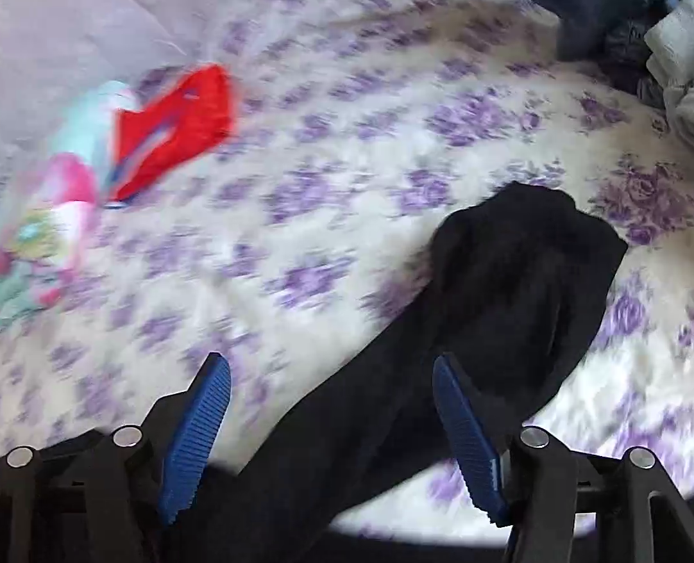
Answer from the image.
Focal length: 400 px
how far the surface at (15,352) from the surface at (396,216)
Tell me briefly. Answer: That's roughly 65.8 centimeters.
Measure the surface at (20,442) to the surface at (442,473), straight line. Tell me briefly. Answer: About 53.8 centimeters apart.
How far away from the viewer does the surface at (442,473) sit? Tell me briefly. Answer: Depth: 18.5 centimeters.
So how far is the surface at (550,402) from the surface at (86,177)? Tell me briefly. Answer: ~62.6 centimeters
Is the surface at (550,402) less than 8 centimeters out from the lens? Write 1 for yes and 0 for no. Answer: 0
Is the surface at (86,177) farther from the camera than the surface at (330,175)? Write 1 for yes and 0 for no. Answer: 1
which is nearer, the surface at (20,442) or the surface at (15,352)
Tell me briefly. Answer: the surface at (20,442)
Report the depth value at the surface at (396,216). Tell me briefly. Answer: About 29.8 centimeters.
